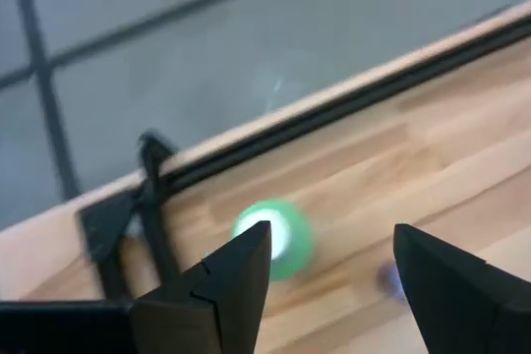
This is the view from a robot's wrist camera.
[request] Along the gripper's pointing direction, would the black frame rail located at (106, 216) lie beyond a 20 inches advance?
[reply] Nope.
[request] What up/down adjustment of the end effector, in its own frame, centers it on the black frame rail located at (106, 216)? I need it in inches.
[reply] Down 3.4 inches.
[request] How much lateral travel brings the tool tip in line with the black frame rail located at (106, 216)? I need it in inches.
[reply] Left 8.2 inches.
